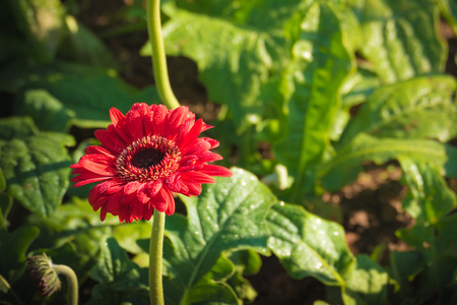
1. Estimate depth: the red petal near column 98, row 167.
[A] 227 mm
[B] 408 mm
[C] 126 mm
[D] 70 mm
[B] 408 mm
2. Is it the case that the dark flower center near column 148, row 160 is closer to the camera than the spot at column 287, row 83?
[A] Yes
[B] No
[A] Yes
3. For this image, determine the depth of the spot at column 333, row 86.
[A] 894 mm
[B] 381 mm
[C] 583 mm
[C] 583 mm
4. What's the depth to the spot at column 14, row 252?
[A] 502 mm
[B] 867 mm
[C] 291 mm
[A] 502 mm
